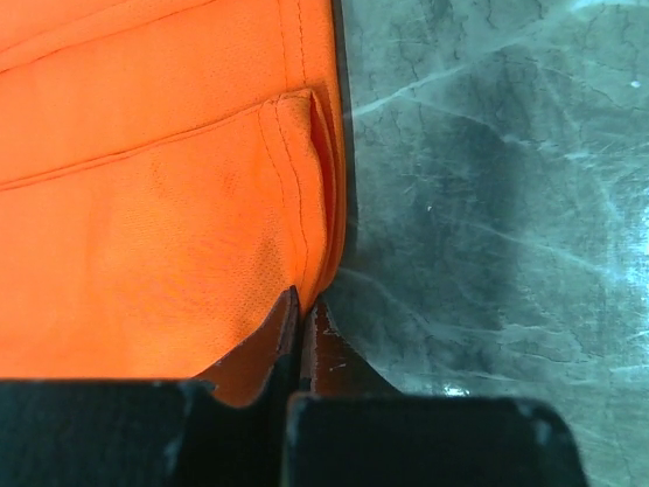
What is the true 3D distance from the spot at (411, 312) to the spot at (223, 291), in cm?
Answer:
roughly 6.6 centimetres
the camera and the spot at (263, 314) less than 11 centimetres apart?
Answer:
nope
At what distance from the camera does the spot at (223, 291) appear, in cm?
Answer:
roughly 16.1 centimetres
Let me check the distance from the spot at (77, 158) to the spot at (327, 356). Answer in cm.
Answer:
roughly 14.8 centimetres
